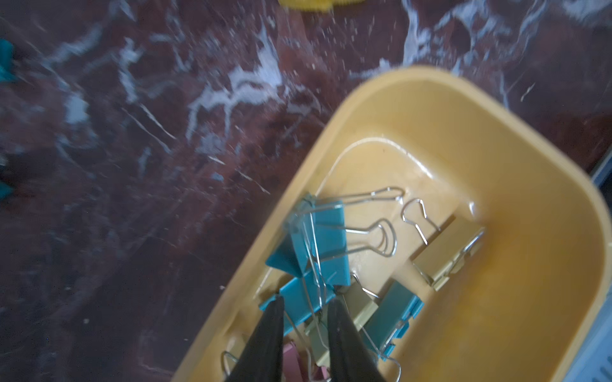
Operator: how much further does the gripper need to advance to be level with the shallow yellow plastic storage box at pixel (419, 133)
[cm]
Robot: About 8.6 centimeters
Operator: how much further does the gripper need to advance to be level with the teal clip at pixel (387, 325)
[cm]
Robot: About 2.8 centimeters
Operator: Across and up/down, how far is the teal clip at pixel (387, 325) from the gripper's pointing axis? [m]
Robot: Right by 0.056 meters, then down by 0.054 meters
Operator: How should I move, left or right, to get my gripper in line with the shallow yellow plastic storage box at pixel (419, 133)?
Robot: Right
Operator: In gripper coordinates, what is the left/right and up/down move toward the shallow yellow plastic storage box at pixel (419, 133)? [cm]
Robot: Right by 7.9 centimeters, then up by 5.4 centimeters
